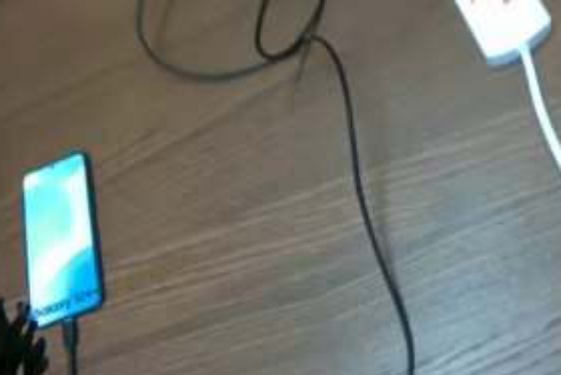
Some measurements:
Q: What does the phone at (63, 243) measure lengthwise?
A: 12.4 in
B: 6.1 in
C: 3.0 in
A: B
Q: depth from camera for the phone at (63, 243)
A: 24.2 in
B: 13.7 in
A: A
